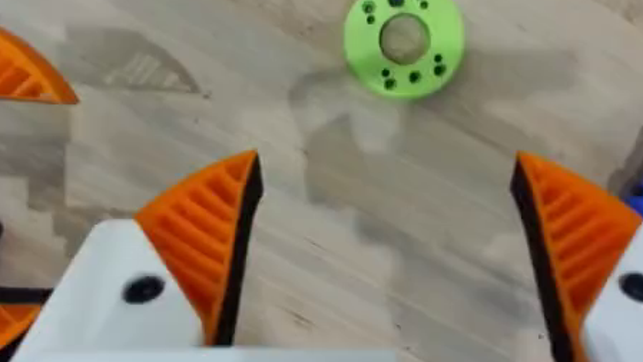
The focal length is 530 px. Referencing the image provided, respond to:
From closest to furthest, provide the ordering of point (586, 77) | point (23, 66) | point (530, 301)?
1. point (23, 66)
2. point (586, 77)
3. point (530, 301)

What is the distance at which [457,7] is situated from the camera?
38.8 cm

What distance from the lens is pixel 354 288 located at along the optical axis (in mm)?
442

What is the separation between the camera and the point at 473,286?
0.43 m

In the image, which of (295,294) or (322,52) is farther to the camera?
(295,294)

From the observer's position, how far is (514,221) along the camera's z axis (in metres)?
0.42

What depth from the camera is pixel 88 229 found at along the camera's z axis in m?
0.45

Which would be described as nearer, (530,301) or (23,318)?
(23,318)

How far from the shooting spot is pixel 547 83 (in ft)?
1.29

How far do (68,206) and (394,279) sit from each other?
269mm

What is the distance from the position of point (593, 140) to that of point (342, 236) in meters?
0.22

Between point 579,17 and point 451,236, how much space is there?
19.9cm

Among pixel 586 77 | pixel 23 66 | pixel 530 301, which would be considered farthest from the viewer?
pixel 530 301

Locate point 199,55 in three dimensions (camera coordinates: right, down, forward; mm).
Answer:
(-92, -97, 413)

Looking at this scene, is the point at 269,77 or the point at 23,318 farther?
the point at 269,77

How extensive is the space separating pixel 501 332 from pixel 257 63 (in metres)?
0.30

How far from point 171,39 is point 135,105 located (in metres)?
0.06

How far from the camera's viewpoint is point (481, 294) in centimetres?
43.4

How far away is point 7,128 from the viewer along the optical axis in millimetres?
440

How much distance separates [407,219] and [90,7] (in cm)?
29.2

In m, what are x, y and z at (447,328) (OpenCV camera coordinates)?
(0.106, 0.123, 0.442)

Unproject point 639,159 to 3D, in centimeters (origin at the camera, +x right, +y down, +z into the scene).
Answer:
(25.5, -1.7, 40.0)

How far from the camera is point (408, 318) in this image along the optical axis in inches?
17.45
